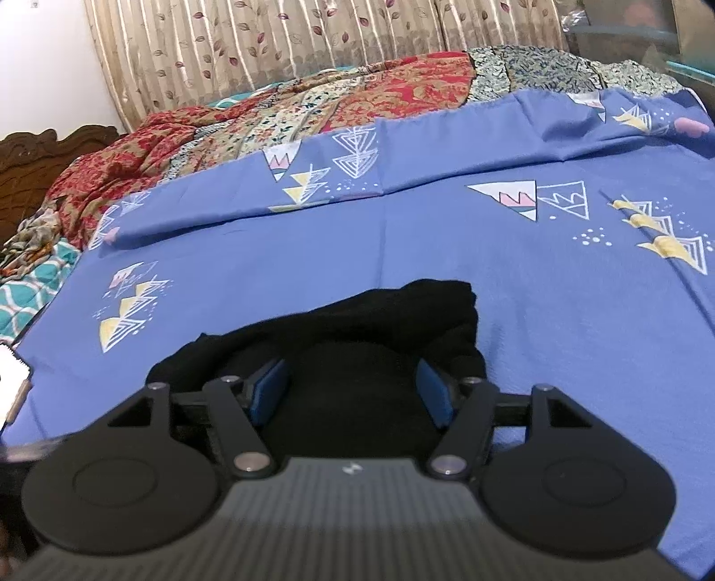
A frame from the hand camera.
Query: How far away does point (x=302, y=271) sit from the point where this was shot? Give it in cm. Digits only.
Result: 33.0
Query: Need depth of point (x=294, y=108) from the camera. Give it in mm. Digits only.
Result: 604
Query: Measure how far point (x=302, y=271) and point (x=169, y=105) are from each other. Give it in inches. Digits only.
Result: 55.9
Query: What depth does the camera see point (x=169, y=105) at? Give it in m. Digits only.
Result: 1.188
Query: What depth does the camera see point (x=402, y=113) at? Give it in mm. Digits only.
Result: 490
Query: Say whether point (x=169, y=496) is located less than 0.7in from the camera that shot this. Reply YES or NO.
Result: NO
